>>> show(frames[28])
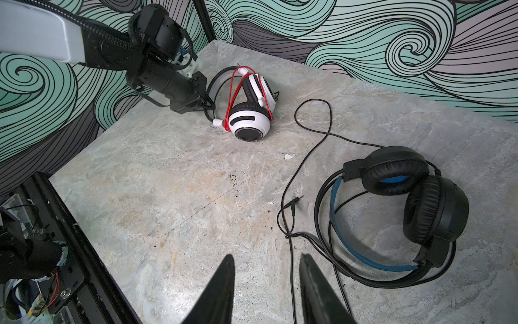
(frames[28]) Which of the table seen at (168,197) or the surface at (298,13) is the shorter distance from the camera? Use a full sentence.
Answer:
Out of the table seen at (168,197) and the surface at (298,13), closest to the camera is the table seen at (168,197).
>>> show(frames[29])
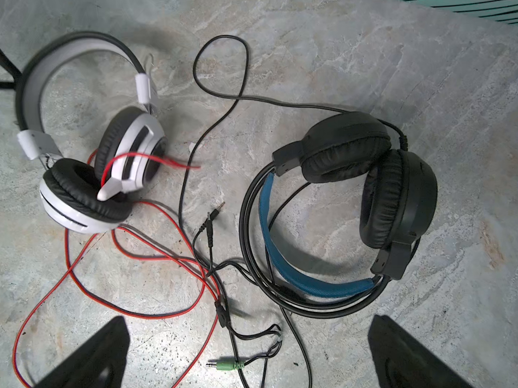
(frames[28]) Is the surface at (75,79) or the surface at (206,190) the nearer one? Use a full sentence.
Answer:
Of the surface at (75,79) and the surface at (206,190), the lower depth value goes to the surface at (206,190).
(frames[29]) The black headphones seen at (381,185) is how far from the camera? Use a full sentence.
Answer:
The distance between the lens and the black headphones seen at (381,185) is 25.1cm.
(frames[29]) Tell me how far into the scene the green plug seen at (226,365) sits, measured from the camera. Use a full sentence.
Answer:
Relative to the camera, the green plug seen at (226,365) sits at a depth of 31.0cm.
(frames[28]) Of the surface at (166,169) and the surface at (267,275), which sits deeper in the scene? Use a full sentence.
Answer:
Of the surface at (166,169) and the surface at (267,275), the camera is farther from the surface at (166,169).
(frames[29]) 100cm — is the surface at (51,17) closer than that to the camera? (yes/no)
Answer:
Yes
